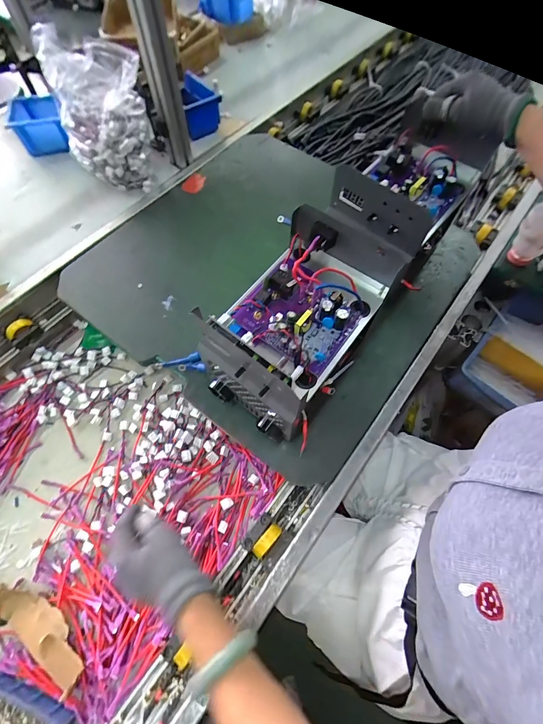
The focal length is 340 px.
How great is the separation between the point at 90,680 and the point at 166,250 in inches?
26.58

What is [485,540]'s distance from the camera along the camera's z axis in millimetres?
232

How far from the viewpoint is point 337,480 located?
0.472 m

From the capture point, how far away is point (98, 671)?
0.415 m

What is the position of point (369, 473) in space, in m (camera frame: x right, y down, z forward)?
(0.179, 0.204, 0.613)

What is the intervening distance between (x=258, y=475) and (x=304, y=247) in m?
0.350

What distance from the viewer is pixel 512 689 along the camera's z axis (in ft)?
0.603

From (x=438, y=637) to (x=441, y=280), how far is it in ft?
1.741

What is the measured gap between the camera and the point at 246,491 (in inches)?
20.29

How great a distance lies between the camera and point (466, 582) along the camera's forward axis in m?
0.233

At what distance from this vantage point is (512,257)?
609mm

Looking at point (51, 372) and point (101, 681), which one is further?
point (51, 372)

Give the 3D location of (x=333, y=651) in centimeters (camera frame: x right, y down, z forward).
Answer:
(9.3, 43.3, 50.2)

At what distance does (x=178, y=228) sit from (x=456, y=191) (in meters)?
0.495

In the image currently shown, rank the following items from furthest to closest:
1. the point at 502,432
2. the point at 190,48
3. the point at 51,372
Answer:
the point at 190,48 → the point at 51,372 → the point at 502,432

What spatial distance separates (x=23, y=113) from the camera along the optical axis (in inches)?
28.36

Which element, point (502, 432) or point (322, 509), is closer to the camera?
point (502, 432)

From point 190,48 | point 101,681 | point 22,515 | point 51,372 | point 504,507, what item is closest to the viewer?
point 504,507

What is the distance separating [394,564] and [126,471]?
1.353 ft

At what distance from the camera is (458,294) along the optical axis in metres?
0.606

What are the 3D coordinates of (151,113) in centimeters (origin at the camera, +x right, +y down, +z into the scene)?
(-23.4, -48.6, 65.5)

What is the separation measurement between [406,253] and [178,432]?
433mm
